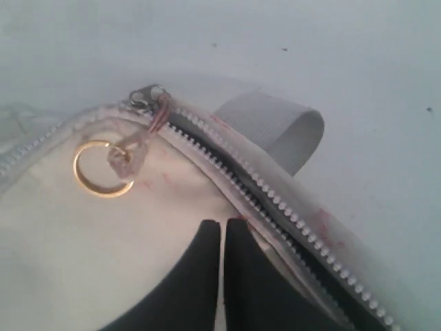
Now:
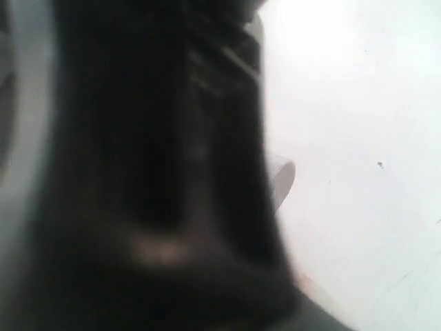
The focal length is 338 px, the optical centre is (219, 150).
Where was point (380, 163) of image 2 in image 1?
[429, 109]
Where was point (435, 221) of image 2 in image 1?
out of view
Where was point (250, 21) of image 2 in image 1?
out of view
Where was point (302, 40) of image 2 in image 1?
out of view
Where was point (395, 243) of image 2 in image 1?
out of view
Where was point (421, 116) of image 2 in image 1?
out of view
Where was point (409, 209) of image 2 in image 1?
out of view
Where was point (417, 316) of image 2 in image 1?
out of view
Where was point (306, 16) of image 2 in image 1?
out of view
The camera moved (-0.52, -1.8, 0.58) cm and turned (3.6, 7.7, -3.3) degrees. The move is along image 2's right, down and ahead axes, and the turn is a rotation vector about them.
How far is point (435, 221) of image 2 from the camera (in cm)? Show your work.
Same point in image 1: out of view, so can't triangulate
Depth ≈ 27.1 cm
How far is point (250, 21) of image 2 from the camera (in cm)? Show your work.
Same point in image 1: out of view, so can't triangulate
Depth ≈ 29.5 cm
